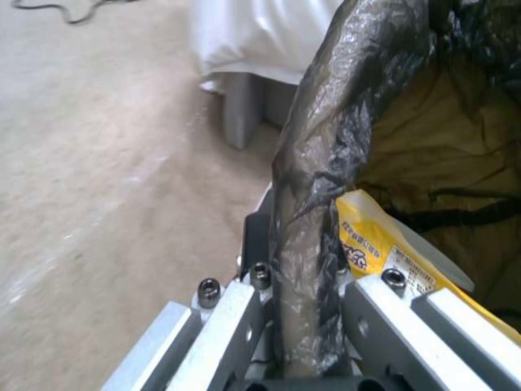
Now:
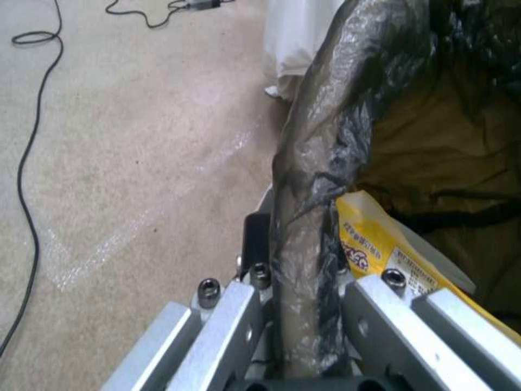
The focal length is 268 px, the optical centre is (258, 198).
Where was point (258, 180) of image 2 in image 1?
[194, 185]
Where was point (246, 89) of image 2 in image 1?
[181, 86]
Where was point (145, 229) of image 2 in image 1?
[67, 256]
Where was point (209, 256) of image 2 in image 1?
[141, 275]
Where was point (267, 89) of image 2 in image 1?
[203, 85]
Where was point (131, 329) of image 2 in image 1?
[49, 374]
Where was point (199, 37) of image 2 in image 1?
[130, 31]
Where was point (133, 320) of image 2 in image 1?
[53, 363]
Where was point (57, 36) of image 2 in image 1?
out of view
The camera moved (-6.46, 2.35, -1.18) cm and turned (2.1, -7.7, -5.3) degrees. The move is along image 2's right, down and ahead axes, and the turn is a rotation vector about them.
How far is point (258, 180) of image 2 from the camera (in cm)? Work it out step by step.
Match in image 1: (194, 185)
Lens distortion: small
With the camera's turn undone = (194, 185) rotated by (-2.1, 7.7, 5.3) degrees = (232, 191)
Disparity in x = 232 - 258 = -26 px
Pixels from centre = 232 - 258 = -26 px
Depth = (focal length * move right - pixels from centre * move ahead) / disparity = (268 * (-6.46) - (-26) * (-1.18)) / (-26) = (-1731.28 - 30.68) / (-26) = -1761.96 / (-26) = 67.8 cm
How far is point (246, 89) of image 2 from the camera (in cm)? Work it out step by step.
Match in image 1: (181, 86)
Lens distortion: small, but non-square pixels can throw off triangulation
Depth by eye ~ 90.2 cm
